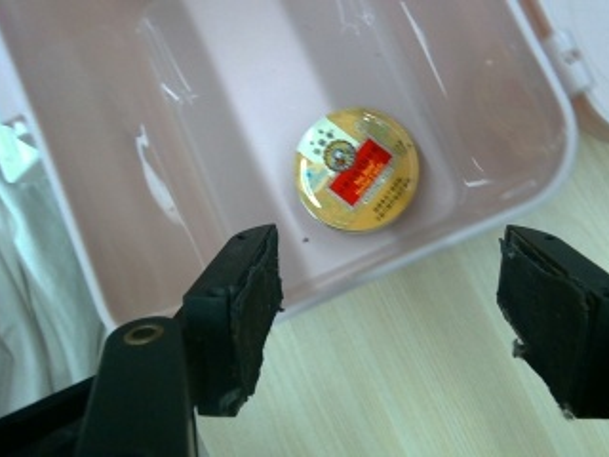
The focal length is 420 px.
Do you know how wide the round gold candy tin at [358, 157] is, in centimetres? 6.8
